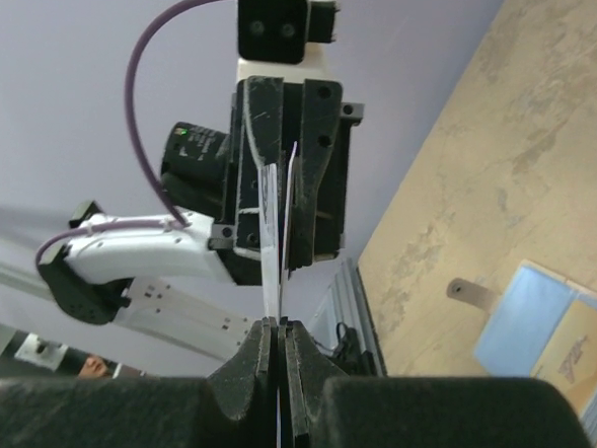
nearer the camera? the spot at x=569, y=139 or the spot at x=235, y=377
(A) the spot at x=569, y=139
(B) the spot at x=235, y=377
B

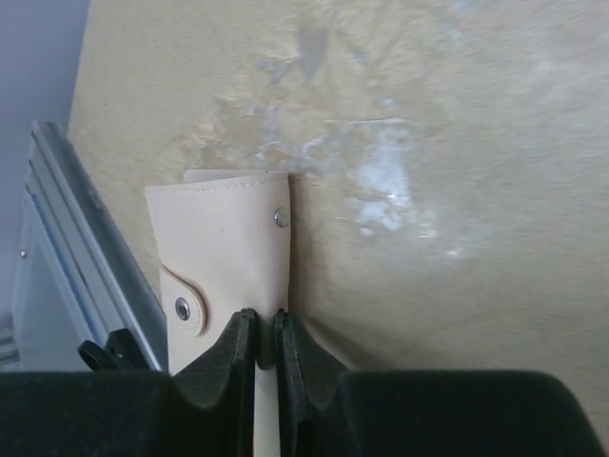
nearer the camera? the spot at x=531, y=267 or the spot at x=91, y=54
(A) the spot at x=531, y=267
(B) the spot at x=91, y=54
A

